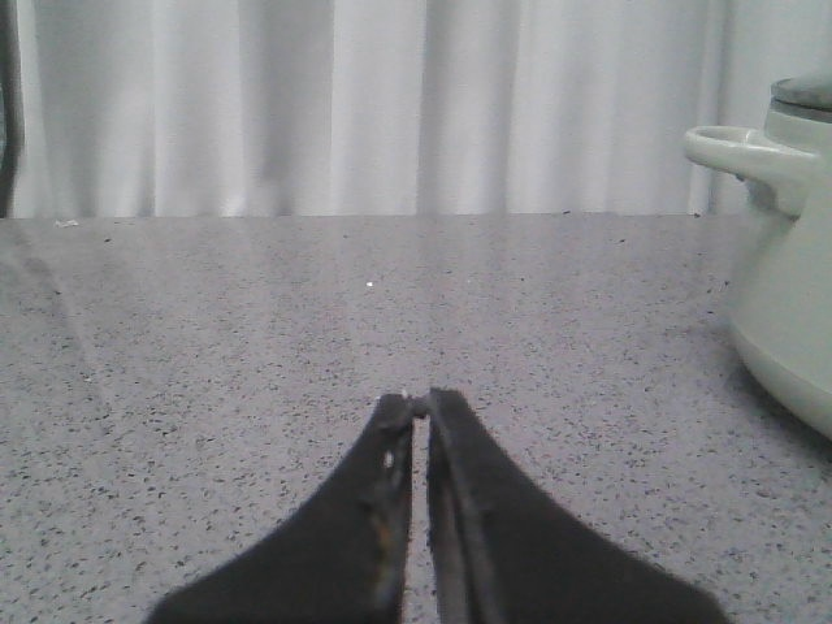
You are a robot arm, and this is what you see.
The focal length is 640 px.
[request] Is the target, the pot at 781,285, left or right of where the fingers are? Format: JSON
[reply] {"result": "right"}
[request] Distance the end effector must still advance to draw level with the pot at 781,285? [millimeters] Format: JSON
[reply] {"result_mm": 148}
